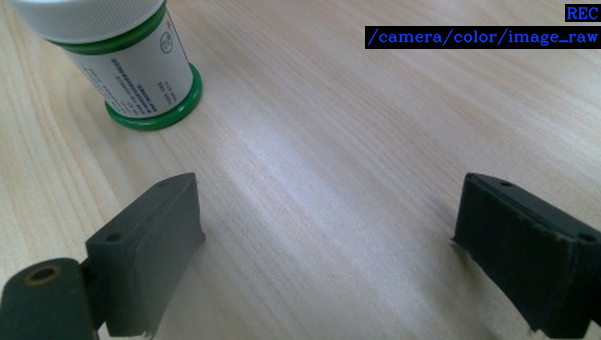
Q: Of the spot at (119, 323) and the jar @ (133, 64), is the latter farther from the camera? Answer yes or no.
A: yes
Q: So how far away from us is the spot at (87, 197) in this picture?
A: 11.0 centimeters
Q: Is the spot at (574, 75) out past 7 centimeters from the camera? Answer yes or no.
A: yes
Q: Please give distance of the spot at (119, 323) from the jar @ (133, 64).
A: 7.8 centimeters
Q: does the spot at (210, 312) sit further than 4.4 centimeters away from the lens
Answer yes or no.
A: yes
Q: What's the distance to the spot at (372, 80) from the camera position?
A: 13.4 centimeters
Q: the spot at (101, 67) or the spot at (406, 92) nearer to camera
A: the spot at (101, 67)
